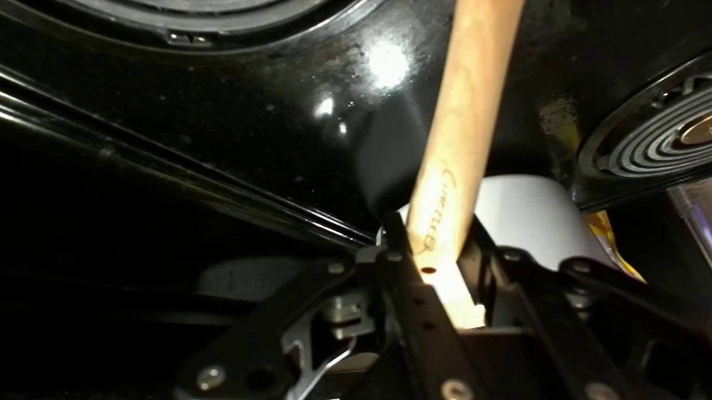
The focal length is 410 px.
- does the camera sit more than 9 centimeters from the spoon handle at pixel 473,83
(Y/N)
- Y.
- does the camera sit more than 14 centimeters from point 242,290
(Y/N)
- Y.
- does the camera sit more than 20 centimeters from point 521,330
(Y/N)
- N.
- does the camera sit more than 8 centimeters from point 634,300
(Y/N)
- Y.
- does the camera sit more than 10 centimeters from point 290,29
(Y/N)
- Y.
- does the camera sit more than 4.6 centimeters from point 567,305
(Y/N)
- Y.
